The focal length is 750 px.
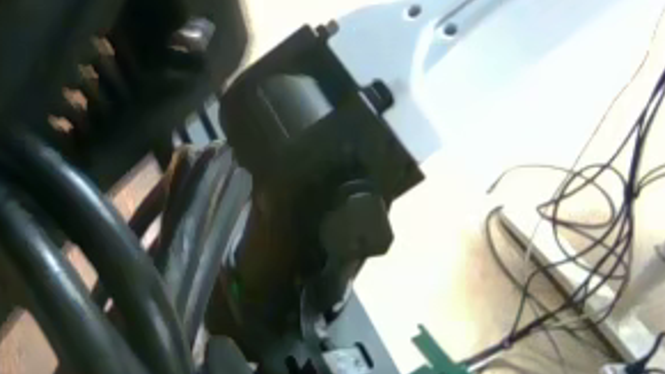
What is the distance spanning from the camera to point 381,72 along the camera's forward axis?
0.328 metres

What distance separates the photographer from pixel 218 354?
3.43 inches

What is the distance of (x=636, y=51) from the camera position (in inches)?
84.78

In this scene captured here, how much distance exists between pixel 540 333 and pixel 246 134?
145.4 cm

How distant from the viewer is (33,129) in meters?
0.095

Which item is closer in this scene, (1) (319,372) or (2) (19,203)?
(2) (19,203)

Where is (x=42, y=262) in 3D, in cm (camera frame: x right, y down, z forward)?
(-3.3, 0.9, 8.1)

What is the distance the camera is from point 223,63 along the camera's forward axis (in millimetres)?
137

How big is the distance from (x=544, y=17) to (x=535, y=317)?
1.455 m

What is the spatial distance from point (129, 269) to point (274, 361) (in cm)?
31.8

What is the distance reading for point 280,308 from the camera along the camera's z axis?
397 mm

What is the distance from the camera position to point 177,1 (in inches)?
4.87

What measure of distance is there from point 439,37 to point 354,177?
70 millimetres

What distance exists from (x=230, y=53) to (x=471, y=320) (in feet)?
5.162

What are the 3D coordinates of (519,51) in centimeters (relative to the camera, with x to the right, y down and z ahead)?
(7.9, -5.9, 34.1)

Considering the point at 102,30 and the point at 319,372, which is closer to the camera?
the point at 102,30

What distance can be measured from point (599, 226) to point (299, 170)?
1528 mm

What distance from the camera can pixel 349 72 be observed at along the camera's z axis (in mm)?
331

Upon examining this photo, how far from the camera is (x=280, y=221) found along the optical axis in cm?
35.3

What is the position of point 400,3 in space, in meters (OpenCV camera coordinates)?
(0.029, -0.080, 0.331)
